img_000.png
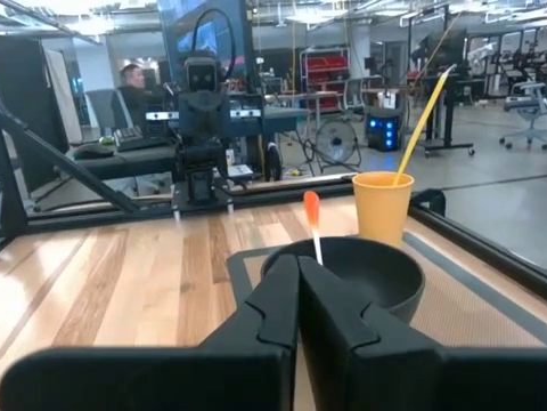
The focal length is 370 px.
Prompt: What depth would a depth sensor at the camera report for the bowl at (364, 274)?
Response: ~0.39m

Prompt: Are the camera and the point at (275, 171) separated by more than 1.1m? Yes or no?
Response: yes

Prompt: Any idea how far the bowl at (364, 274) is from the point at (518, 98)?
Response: ~5.71m

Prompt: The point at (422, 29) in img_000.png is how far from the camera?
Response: ~4.91m

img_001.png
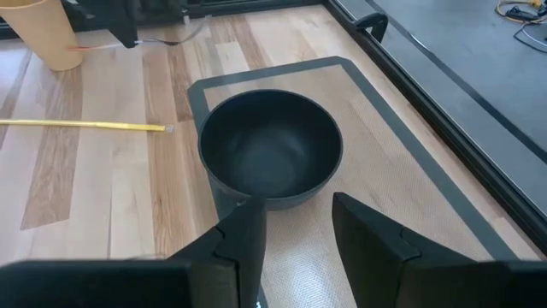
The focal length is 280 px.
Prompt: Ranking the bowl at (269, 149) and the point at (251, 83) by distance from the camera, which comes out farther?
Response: the point at (251, 83)

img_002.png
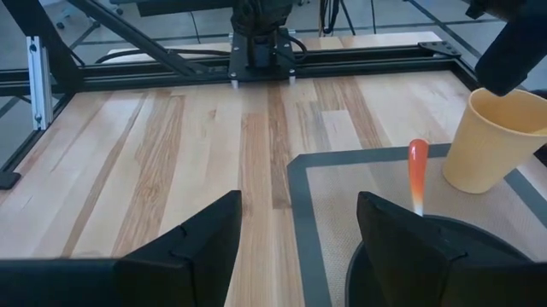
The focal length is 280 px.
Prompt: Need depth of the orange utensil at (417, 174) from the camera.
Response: ~0.23m

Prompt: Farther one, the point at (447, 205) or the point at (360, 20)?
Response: the point at (360, 20)

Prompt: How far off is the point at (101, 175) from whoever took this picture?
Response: ~0.37m

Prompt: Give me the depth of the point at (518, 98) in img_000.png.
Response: ~4.94m

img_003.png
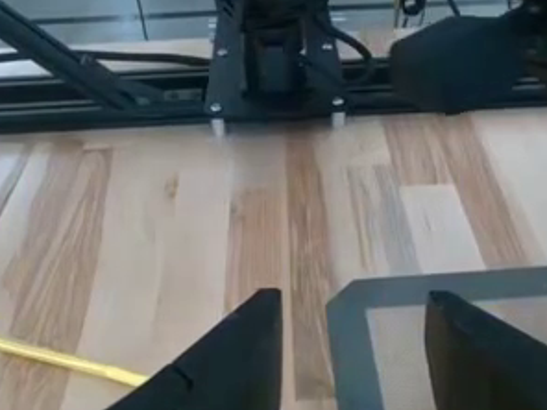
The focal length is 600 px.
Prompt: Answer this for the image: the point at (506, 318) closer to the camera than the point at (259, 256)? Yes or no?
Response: yes

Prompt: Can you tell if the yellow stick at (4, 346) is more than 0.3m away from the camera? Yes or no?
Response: yes

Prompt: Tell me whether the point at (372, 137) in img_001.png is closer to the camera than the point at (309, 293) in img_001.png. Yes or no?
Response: no

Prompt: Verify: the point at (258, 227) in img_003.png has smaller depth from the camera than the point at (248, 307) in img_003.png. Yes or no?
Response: no

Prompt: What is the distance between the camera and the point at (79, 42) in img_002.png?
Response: ~2.64m

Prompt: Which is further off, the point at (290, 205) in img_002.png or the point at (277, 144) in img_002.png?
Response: the point at (277, 144) in img_002.png

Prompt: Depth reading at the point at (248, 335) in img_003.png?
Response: ~0.08m

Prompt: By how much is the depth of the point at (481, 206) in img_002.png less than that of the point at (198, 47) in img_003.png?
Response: 0.34m

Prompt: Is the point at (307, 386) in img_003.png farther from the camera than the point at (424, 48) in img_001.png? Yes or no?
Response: no

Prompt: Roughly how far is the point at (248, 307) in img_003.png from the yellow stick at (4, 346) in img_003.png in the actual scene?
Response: ~0.32m

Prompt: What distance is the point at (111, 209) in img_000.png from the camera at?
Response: ~0.75m

